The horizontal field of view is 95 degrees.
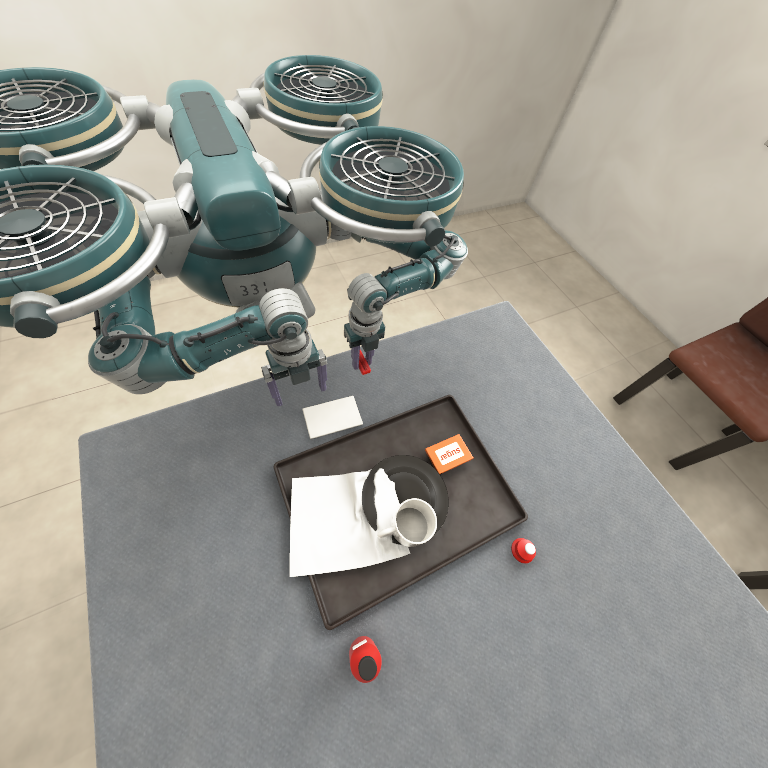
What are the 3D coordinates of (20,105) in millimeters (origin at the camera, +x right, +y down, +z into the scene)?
(-573, -439, 548)

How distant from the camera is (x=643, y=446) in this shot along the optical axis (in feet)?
5.933

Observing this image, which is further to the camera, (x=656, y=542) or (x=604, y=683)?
(x=656, y=542)

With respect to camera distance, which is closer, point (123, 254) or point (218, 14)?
point (123, 254)

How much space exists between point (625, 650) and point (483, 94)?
2576 mm

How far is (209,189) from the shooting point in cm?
47.7

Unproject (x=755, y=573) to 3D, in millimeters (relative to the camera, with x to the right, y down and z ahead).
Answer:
(1555, 793, 1456)

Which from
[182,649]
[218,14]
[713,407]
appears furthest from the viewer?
[713,407]

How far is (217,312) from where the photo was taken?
6.513 feet

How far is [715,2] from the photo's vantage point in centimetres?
159.0

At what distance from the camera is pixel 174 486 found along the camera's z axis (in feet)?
2.586

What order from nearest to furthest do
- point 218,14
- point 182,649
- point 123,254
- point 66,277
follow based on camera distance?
point 66,277
point 123,254
point 182,649
point 218,14

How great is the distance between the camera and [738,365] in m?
1.552

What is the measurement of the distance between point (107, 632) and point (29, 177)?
762mm

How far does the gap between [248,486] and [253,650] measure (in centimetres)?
31.1

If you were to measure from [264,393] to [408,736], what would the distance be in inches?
30.19

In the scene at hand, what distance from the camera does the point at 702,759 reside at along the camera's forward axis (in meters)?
0.636

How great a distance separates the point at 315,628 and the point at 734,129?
2.672m

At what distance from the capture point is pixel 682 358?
155.3 centimetres

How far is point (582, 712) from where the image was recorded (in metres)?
0.654

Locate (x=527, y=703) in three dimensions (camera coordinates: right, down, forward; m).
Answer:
(0.269, 0.600, 0.653)

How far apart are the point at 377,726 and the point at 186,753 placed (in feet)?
1.045

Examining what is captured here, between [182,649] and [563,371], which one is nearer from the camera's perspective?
[182,649]
